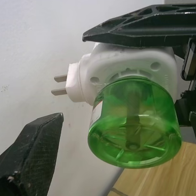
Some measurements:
From this vantage point, how far off is the point at <181, 37>?
1: 425 mm 2: 41 mm 3: 195 mm 4: 90 mm
Answer: 4
what is distance of the white mosquito repellent heater near <121, 65> to the camera
1: 66 mm 2: 148 mm 3: 45 mm 4: 99 mm
Answer: 4
what depth is the point at <166, 71> at
1: 55 mm 2: 97 mm
Answer: 2
